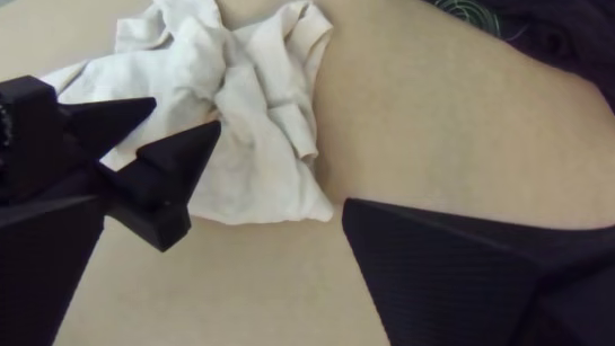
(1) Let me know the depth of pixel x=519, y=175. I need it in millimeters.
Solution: 294 mm.
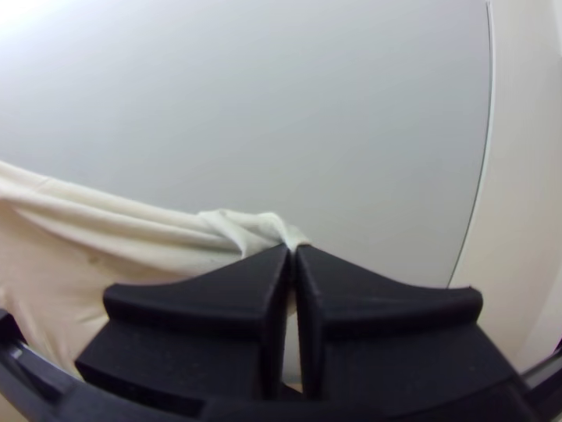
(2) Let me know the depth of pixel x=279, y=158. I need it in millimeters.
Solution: 446 mm.
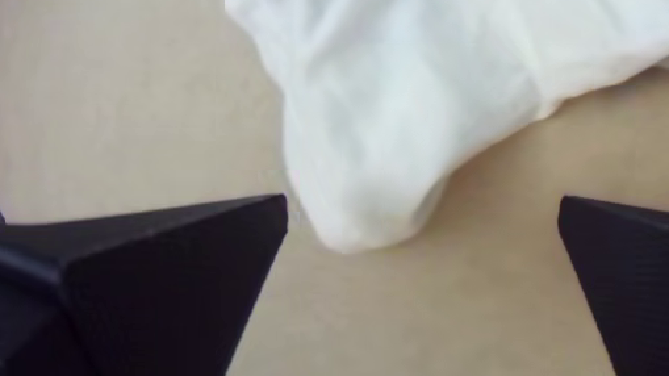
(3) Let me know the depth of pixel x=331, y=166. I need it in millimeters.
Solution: 139 mm.
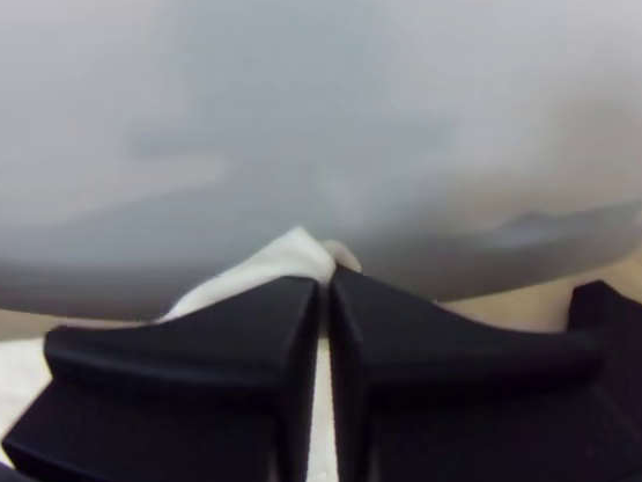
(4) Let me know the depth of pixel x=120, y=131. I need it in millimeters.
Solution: 162 mm.
